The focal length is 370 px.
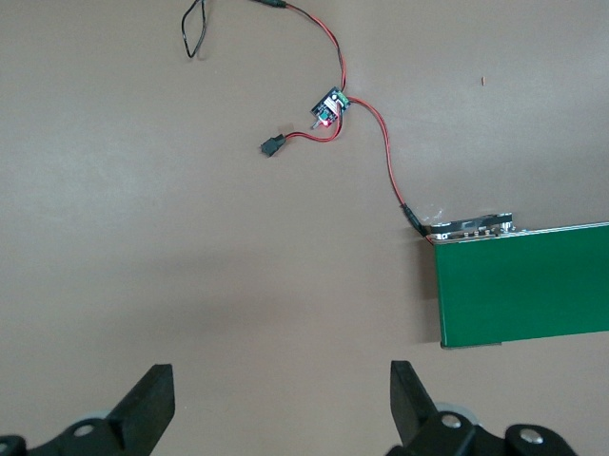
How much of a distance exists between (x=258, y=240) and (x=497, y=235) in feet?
1.133

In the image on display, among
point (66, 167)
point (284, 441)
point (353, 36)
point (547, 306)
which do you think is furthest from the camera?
point (284, 441)

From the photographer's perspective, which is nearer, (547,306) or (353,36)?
(547,306)

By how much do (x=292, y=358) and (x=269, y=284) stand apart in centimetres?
13.0

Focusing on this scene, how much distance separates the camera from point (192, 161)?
0.568 m

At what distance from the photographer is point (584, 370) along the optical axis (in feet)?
1.917

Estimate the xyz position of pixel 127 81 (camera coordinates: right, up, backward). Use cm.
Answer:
(-27.2, 23.0, -55.5)

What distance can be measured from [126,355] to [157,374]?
0.558 meters

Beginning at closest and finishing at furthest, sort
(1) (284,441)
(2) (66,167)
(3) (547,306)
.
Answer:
(3) (547,306), (2) (66,167), (1) (284,441)

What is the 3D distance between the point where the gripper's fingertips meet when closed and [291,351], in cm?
45.7

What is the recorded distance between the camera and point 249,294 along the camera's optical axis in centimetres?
59.1

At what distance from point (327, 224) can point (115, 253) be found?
344 mm

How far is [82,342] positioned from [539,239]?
2.369 feet

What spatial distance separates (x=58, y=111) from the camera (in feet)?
1.853

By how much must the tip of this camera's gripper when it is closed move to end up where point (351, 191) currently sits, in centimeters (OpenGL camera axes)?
(7.8, 12.5, -40.0)

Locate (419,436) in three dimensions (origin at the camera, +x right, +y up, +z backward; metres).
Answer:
(0.031, -0.056, -0.100)

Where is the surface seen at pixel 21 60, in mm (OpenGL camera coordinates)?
(-434, 262, -556)

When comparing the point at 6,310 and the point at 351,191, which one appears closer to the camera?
the point at 351,191

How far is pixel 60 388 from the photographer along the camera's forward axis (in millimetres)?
626

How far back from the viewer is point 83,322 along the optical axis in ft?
1.998

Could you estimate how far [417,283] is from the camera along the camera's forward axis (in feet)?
1.898

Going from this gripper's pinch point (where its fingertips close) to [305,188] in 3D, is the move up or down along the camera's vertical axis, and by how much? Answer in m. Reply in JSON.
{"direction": "up", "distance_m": 0.129}

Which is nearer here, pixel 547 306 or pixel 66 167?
pixel 547 306

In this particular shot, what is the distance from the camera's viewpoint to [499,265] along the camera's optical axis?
501 mm

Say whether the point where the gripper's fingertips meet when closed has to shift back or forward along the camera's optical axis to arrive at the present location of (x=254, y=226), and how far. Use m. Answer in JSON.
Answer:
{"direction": "forward", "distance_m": 0.413}

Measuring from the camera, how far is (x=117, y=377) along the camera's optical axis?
2.033 ft

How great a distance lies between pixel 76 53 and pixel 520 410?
898 mm
